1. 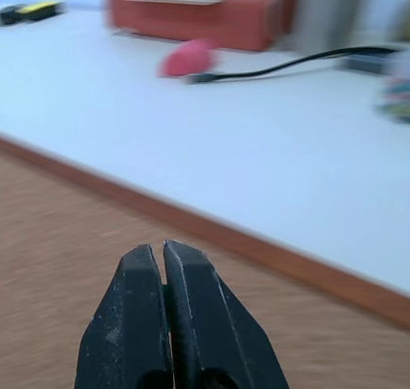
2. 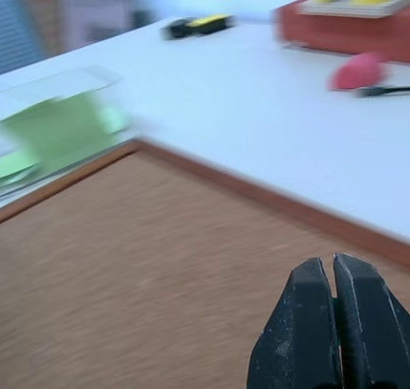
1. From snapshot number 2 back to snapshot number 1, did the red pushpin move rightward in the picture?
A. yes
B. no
B
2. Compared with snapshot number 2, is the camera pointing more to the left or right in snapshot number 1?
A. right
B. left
A
